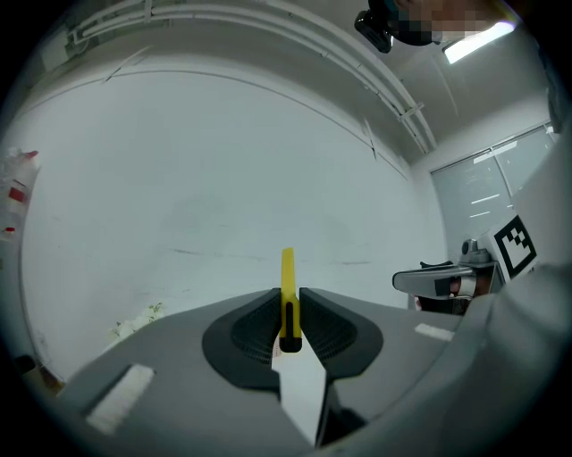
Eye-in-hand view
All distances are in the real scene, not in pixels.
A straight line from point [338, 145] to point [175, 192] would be 98.0 cm long.
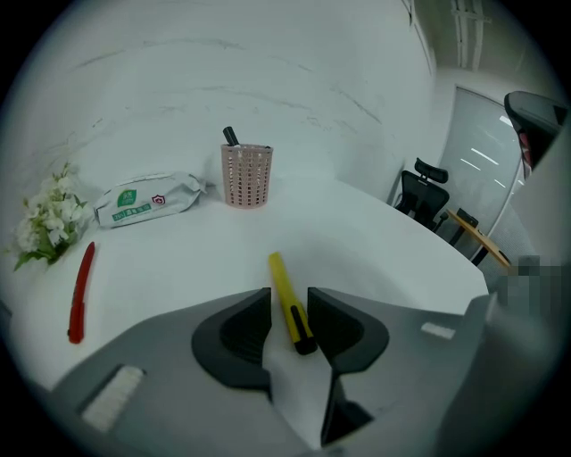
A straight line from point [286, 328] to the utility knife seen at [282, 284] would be 3.9 cm long.
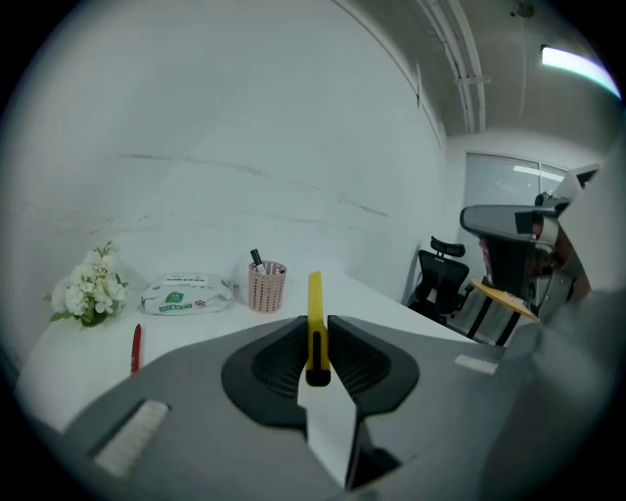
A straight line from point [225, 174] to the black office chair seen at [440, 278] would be 185.9 cm long.
